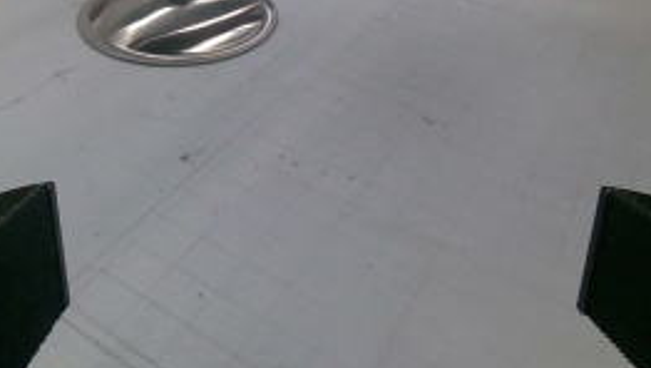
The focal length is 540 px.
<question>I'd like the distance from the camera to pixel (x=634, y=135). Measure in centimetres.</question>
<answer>34.6 cm</answer>
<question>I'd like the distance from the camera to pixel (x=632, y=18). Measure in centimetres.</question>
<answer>47.4 cm</answer>
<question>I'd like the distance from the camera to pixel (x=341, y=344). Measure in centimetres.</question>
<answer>21.6 cm</answer>
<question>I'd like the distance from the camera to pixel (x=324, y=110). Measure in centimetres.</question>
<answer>32.9 cm</answer>
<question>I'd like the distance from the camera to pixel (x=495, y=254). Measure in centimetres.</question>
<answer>26.1 cm</answer>
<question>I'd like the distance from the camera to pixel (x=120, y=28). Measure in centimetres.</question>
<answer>36.5 cm</answer>
